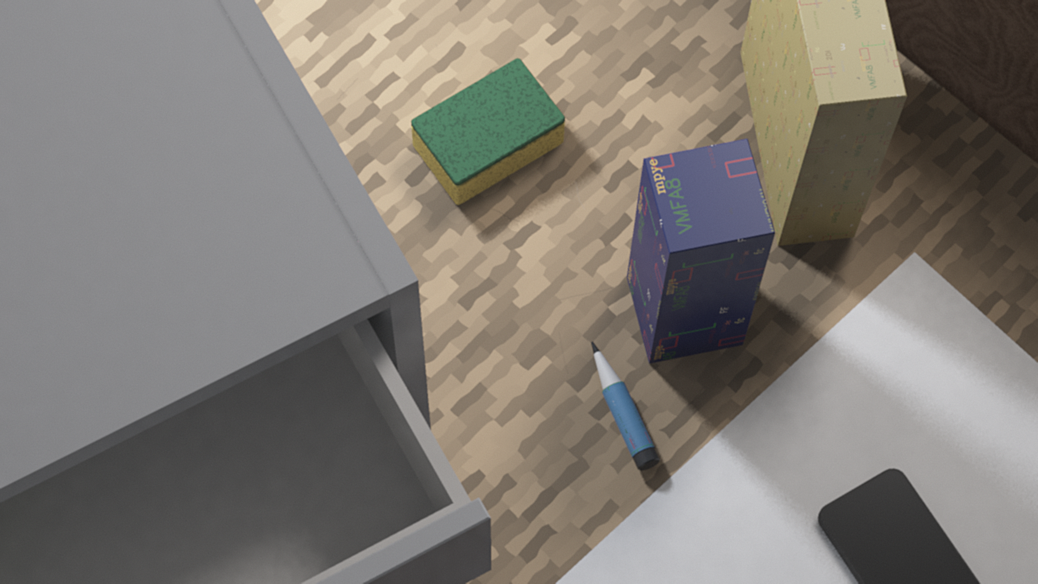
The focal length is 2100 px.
the marker @ (626,414) depth = 1.5 metres
the sponge @ (487,130) distance from lens = 1.6 metres
depth reading for the box @ (821,109) = 1.4 metres
depth reading for the spot at pixel (510,386) = 1.5 metres
